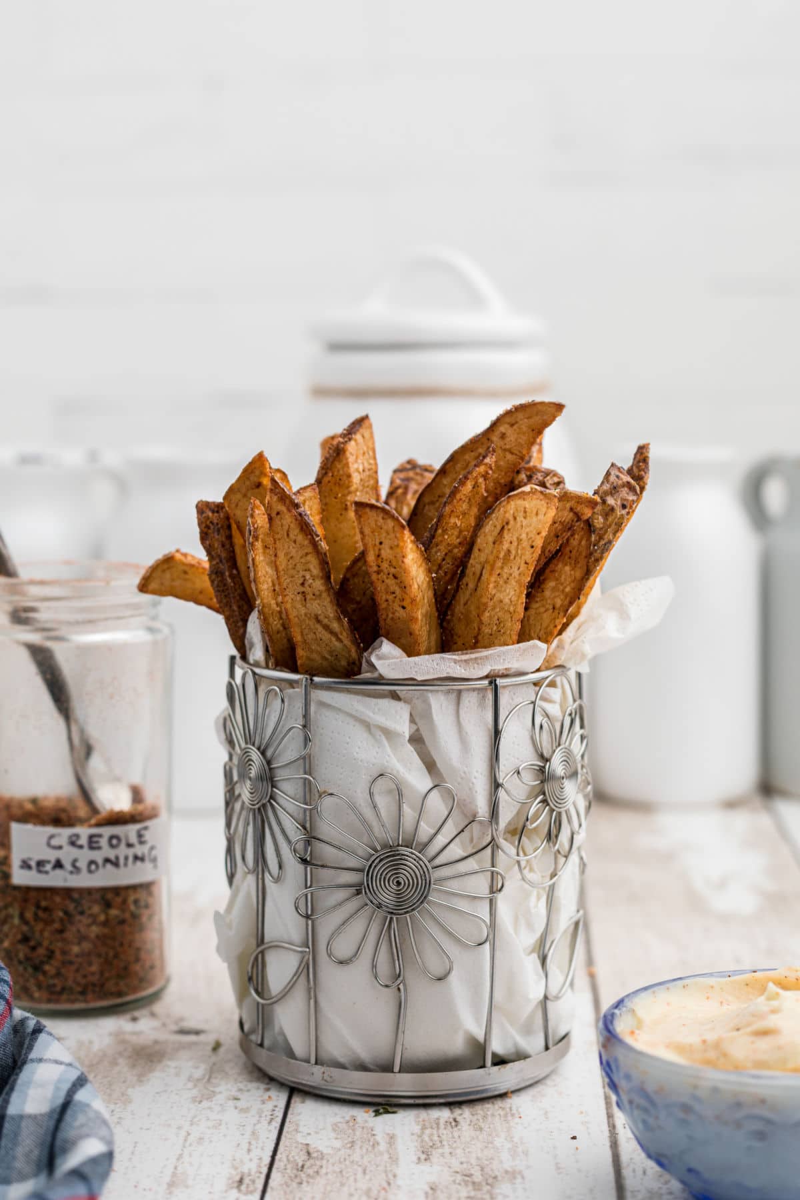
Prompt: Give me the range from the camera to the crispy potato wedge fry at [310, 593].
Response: 57.4 centimeters.

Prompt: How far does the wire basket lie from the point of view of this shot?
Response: 58.6 centimeters.

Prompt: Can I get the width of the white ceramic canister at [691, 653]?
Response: 7.9 centimeters.

